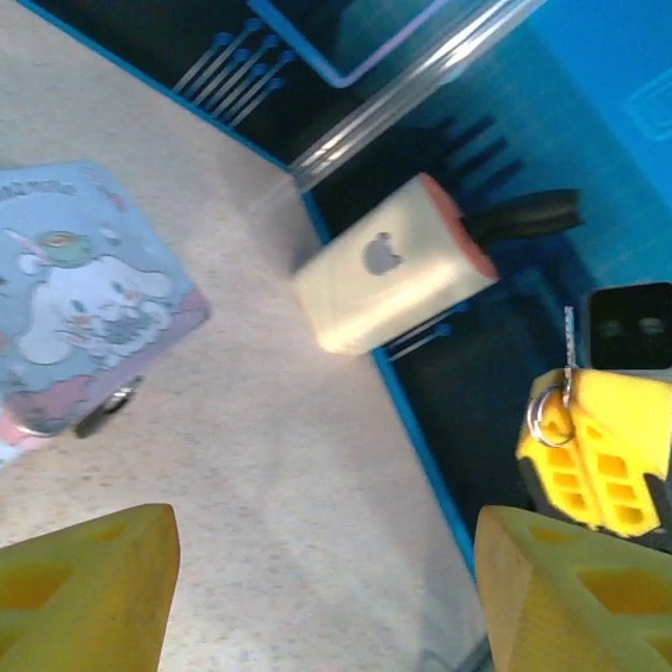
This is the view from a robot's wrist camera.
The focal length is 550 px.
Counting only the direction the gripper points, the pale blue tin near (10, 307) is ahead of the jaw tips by 0.16 meters.
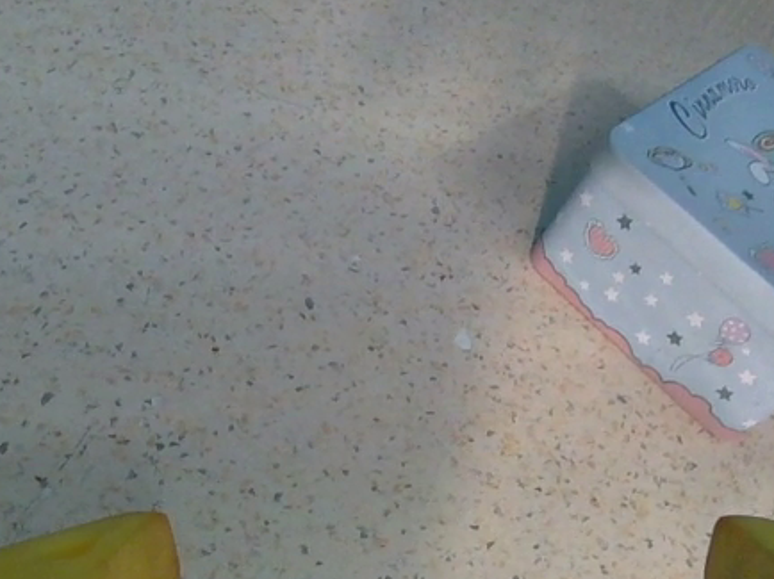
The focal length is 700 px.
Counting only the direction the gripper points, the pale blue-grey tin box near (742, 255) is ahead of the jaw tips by 0.17 meters.
